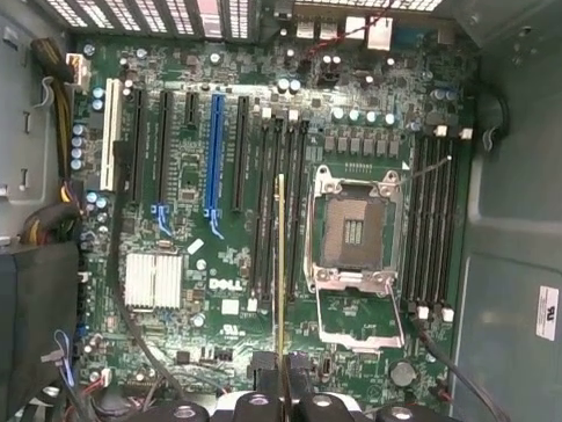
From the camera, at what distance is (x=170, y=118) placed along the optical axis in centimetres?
36.1

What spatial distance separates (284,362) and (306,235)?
0.732ft

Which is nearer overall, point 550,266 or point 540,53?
point 550,266

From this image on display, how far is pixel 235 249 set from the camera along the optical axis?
370 millimetres

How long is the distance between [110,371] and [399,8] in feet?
1.179

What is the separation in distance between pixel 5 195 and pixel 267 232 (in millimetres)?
189

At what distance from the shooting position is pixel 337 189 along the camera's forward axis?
37.3cm

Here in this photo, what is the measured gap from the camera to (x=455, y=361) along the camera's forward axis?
380mm

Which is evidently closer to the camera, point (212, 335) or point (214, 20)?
point (214, 20)

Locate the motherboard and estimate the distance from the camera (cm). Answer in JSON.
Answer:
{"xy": [184, 290], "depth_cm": 36.7}

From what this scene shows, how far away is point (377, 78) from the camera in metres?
0.375

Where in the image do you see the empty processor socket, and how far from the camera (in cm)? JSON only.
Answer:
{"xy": [356, 226], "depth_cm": 37.5}

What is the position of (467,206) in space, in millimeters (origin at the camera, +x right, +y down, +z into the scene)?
(153, -3, 384)

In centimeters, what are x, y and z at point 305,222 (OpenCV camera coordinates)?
(1.9, 0.9, 37.2)

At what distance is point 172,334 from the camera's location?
367 millimetres

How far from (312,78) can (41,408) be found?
32.7cm

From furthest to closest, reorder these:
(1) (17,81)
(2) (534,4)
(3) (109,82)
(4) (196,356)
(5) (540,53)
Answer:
(4) (196,356)
(3) (109,82)
(5) (540,53)
(1) (17,81)
(2) (534,4)

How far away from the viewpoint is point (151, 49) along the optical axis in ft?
1.185

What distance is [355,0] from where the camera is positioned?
32.6 centimetres
